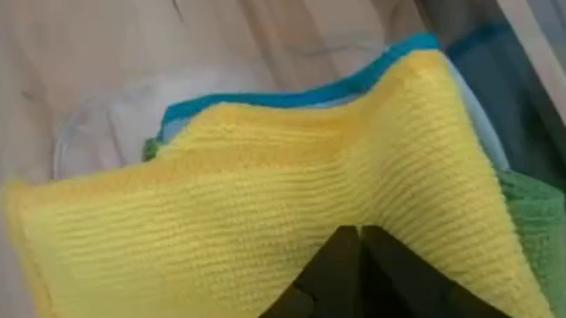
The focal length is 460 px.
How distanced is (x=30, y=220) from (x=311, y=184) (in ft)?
0.237

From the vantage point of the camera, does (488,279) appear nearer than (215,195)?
Yes

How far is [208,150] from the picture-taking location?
4.89 inches

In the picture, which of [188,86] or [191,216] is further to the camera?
[188,86]

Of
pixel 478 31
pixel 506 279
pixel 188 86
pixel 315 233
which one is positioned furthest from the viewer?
pixel 188 86

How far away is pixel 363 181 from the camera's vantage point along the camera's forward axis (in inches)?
4.38

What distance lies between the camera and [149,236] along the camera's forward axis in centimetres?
11.7

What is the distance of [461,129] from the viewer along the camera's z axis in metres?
0.099

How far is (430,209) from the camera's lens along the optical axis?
0.322ft

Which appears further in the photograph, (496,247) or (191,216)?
(191,216)

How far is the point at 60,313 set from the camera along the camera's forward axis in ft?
0.407

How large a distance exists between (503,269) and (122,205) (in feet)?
0.299

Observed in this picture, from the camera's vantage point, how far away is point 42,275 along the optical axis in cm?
12.4

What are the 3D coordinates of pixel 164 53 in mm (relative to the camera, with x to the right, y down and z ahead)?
(-50, -45, 199)

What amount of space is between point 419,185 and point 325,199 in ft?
0.081

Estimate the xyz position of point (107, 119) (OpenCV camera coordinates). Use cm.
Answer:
(-7.2, -1.6, 19.5)

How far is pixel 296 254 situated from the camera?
0.113m

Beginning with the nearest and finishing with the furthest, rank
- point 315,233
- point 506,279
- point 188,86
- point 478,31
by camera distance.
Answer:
point 506,279, point 315,233, point 478,31, point 188,86

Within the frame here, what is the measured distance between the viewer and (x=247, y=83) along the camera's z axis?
0.621 feet

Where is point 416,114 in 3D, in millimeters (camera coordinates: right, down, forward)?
(30, -10, 101)

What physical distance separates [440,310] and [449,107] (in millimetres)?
51

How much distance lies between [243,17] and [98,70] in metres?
0.066

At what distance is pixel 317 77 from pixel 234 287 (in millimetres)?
99
